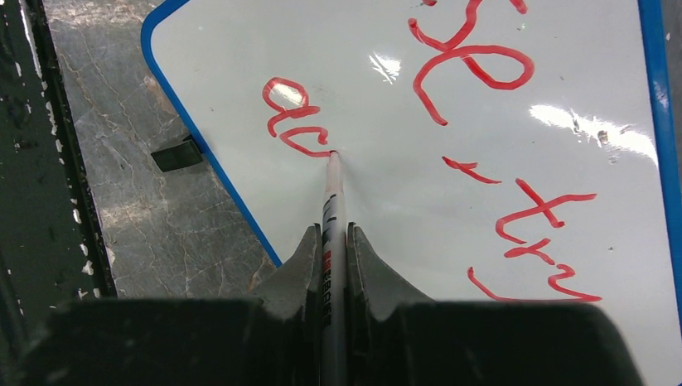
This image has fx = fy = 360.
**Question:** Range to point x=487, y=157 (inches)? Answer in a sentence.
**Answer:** From where the picture was taken, point x=487, y=157 is about 6.2 inches away.

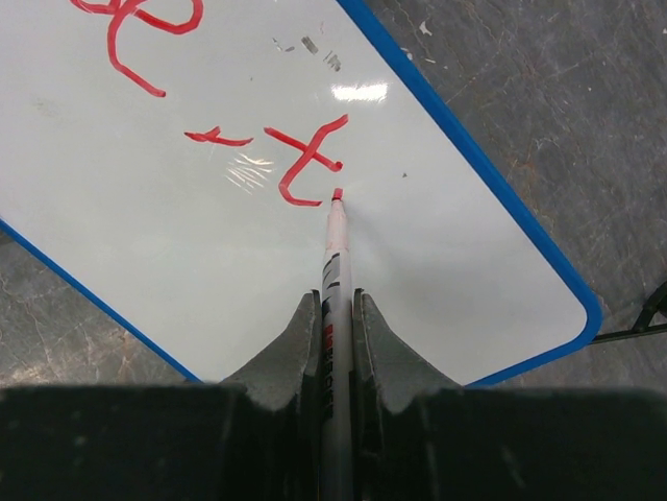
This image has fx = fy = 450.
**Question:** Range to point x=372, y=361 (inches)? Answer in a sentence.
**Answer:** From where the picture was taken, point x=372, y=361 is about 3.5 inches away.

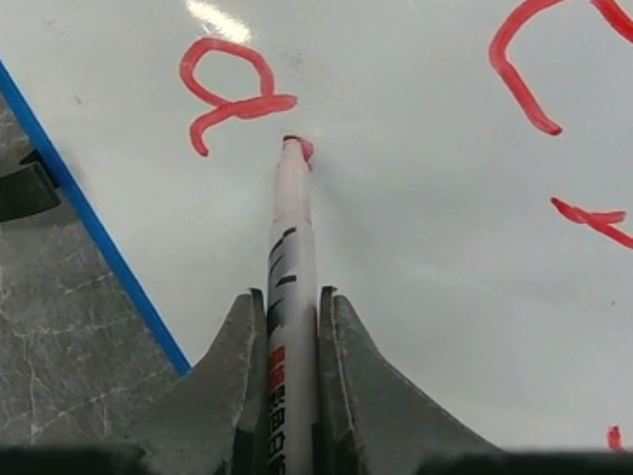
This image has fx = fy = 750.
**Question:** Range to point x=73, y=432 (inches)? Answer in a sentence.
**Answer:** From where the picture was taken, point x=73, y=432 is about 9.9 inches away.

